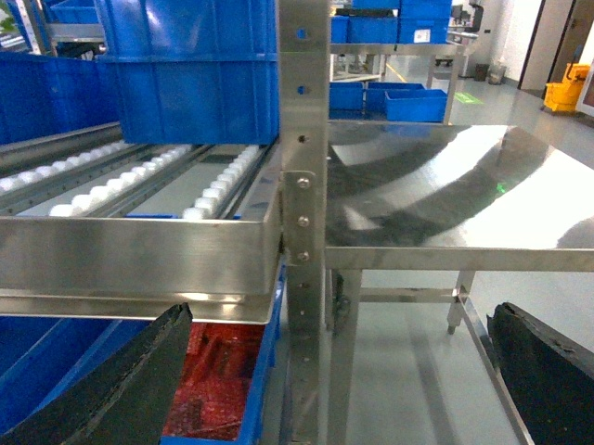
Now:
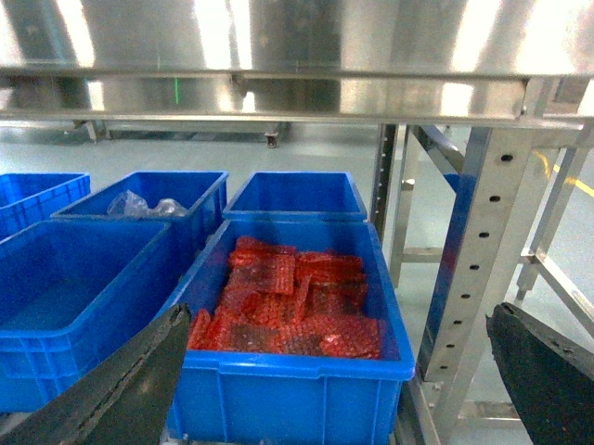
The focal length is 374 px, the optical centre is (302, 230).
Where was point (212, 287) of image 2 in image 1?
hidden
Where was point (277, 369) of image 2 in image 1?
out of view
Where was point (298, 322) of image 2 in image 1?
[190, 385]
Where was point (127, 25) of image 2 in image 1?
out of view
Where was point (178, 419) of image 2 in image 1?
out of view
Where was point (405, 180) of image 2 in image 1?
hidden
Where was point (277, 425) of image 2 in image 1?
out of view
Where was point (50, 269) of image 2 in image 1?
out of view
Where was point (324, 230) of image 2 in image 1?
hidden
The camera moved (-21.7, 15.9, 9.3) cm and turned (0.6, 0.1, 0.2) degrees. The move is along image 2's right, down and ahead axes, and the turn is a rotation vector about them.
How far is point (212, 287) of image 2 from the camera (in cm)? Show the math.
In image 1: hidden, so can't triangulate
Depth ≈ 72.7 cm
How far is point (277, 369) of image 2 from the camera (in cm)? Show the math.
In image 1: out of view, so can't triangulate
Depth ≈ 44.7 cm
